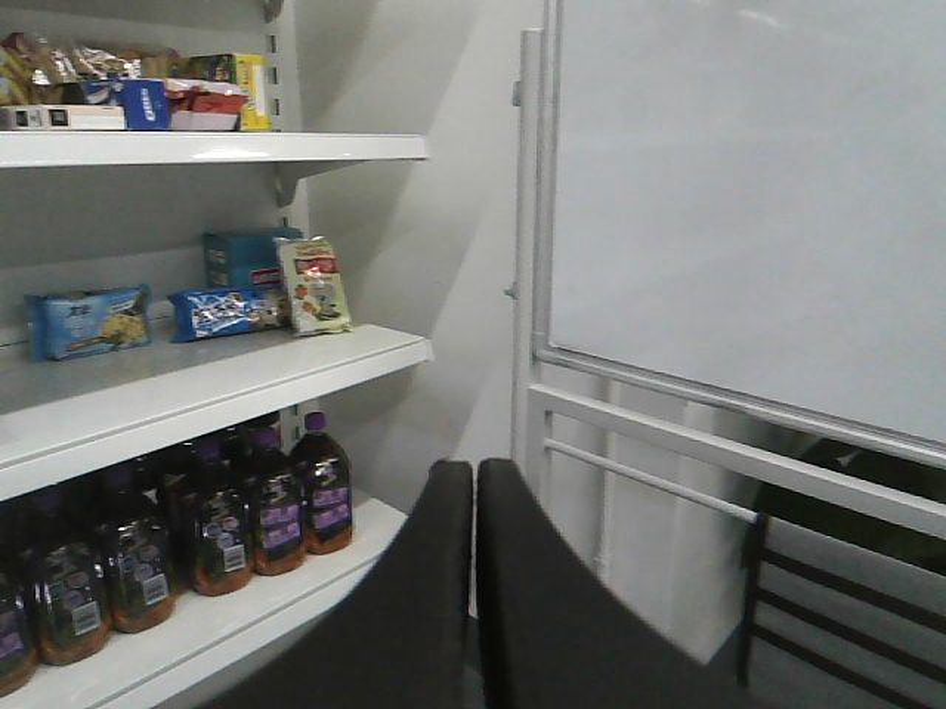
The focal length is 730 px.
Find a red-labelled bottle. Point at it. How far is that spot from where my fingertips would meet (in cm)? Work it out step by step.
Where the fingertips would meet: pixel (473, 515), depth ≈ 12.0 cm
Red-labelled bottle: pixel (320, 461), depth ≈ 108.3 cm
Ahead = object depth − fingertip depth = 108.3 − 12.0 = 96.3 cm
Right of the fingertips ≈ -22.7 cm
Down from the fingertips ≈ 15.9 cm
Distance = √(ahead² + right² + down²) = √(96.3² + (-22.7)² + 15.9²) = 100.2 cm
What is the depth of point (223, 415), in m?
0.896
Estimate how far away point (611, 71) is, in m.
0.656
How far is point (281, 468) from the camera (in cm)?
107.5
